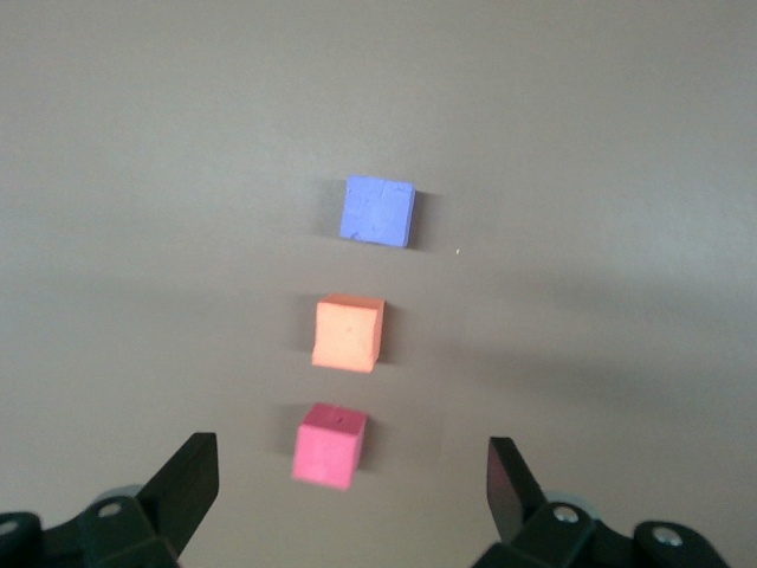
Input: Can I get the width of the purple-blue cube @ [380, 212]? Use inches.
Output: approximately 2.5 inches
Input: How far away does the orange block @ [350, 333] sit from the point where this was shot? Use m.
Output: approximately 0.441 meters
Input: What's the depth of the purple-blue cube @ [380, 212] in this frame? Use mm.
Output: approximately 425 millimeters
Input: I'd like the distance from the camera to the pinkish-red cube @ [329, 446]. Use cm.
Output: approximately 46.2 centimeters
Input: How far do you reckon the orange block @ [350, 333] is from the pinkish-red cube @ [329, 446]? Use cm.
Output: approximately 12.1 centimeters
